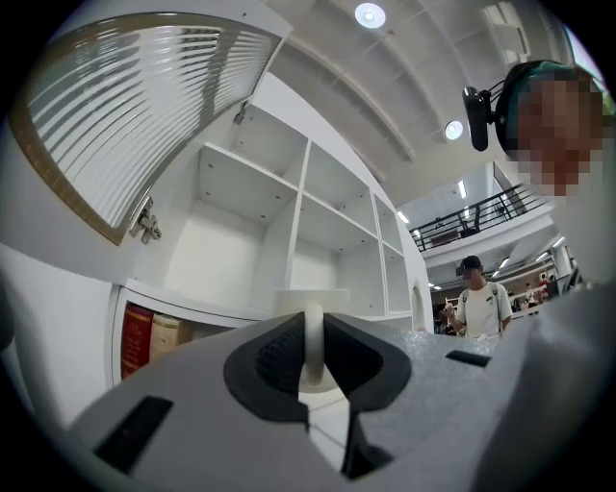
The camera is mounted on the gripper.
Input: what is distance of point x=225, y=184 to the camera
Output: Roughly 36.7 cm
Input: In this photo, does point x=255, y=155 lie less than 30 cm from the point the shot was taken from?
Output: No
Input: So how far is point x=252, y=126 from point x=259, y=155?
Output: Roughly 13.9 cm
